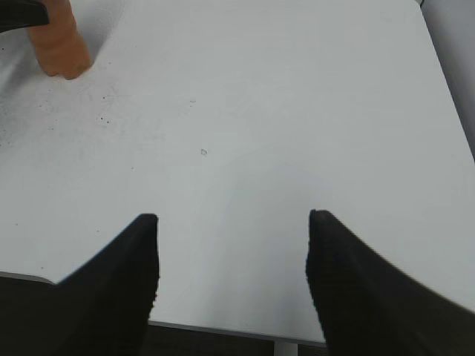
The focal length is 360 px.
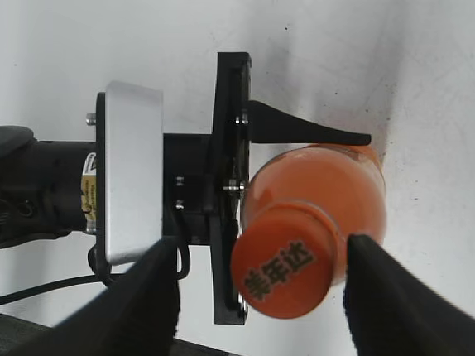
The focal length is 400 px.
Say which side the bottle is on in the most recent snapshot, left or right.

Right.

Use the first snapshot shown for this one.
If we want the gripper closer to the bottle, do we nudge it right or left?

Left.

